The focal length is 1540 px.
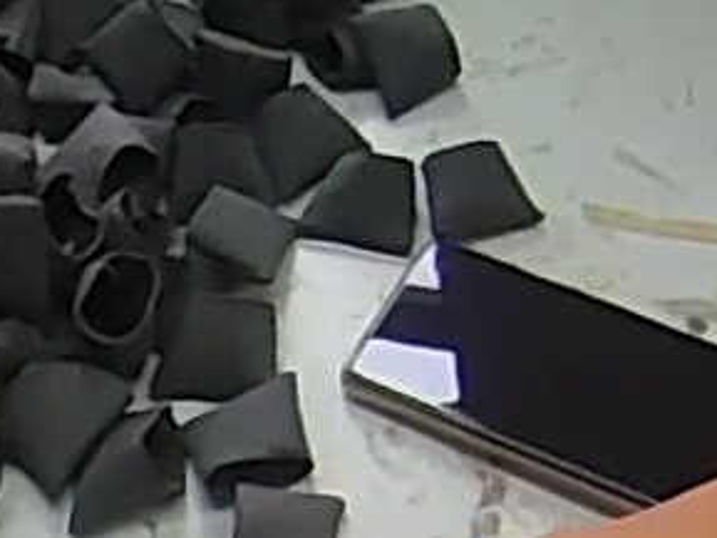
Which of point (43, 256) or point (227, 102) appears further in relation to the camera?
point (227, 102)

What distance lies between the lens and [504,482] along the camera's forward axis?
53.3cm

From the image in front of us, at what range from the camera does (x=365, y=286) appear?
585 millimetres

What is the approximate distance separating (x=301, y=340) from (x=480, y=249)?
7.8 centimetres

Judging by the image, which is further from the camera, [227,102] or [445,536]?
[227,102]

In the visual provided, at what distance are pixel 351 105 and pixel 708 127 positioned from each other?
150 millimetres

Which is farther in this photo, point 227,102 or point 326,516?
point 227,102

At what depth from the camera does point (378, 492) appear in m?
0.534

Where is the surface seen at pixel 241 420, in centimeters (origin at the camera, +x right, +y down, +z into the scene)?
(-3.9, 5.2, 53.4)

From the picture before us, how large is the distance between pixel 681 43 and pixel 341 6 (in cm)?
14.9

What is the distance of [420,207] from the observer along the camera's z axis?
0.603m

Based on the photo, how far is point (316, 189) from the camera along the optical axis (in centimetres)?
60.9

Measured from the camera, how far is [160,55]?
0.629 meters

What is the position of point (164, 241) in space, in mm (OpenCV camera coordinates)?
(-72, -10, 581)

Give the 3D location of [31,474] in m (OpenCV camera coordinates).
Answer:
(-0.112, 0.070, 0.542)

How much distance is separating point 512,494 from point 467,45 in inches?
8.66

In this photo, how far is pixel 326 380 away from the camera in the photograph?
556 mm

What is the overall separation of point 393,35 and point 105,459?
22.5cm

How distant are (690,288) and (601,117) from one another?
0.097 metres

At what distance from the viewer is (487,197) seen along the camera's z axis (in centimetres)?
59.7

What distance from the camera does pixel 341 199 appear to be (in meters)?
0.601
